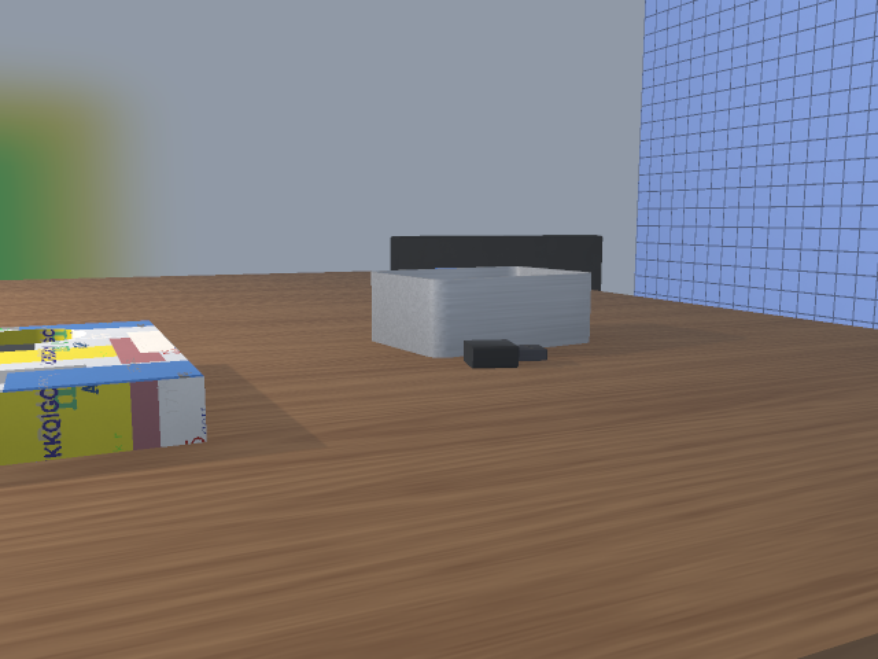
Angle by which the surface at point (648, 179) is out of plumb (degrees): 0
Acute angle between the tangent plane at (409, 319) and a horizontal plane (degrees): 90
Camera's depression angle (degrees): 8
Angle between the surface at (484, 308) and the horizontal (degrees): 90
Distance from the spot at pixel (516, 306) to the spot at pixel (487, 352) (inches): 2
